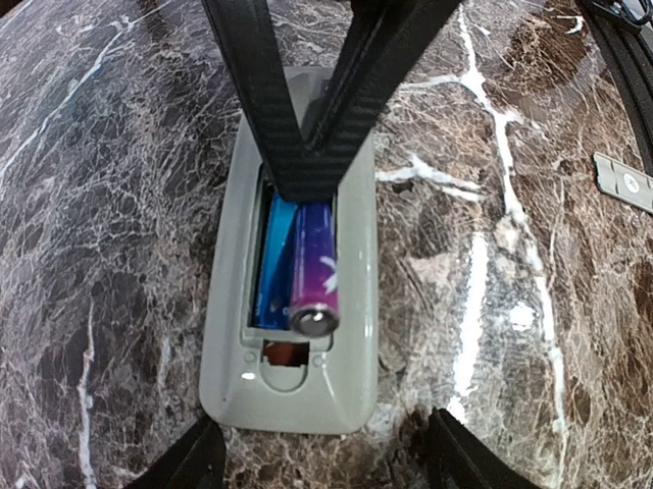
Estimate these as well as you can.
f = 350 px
| estimated depth of pixel (437, 257) (cm) | 11.7 |
| estimated depth of pixel (163, 272) (cm) | 11.6 |
| estimated depth of pixel (158, 454) (cm) | 9.3 |
| estimated depth of pixel (608, 203) (cm) | 12.4 |
| estimated depth of pixel (479, 75) (cm) | 15.2 |
| estimated depth of pixel (470, 252) (cm) | 11.7 |
| pixel (112, 192) distance from pixel (470, 252) (cm) | 14.4 |
